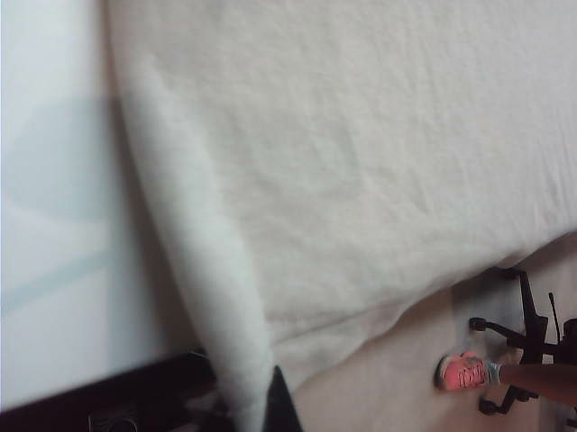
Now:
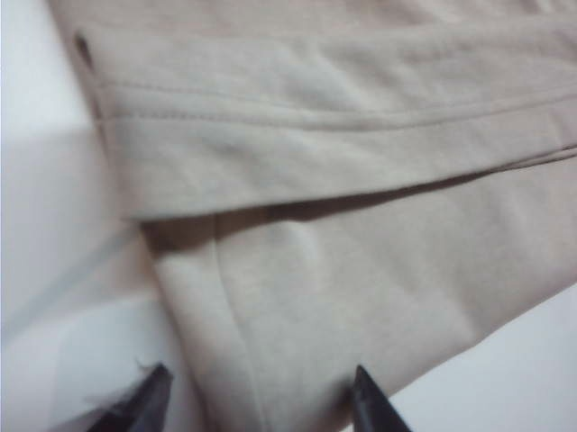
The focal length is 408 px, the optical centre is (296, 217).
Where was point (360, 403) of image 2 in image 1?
on the gripper
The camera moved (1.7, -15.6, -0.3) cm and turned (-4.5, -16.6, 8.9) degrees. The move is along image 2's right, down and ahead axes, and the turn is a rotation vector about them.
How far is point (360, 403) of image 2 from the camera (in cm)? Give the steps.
Match in image 1: it moves with the camera, so can't triangulate
Estimated depth ≈ 8.9 cm
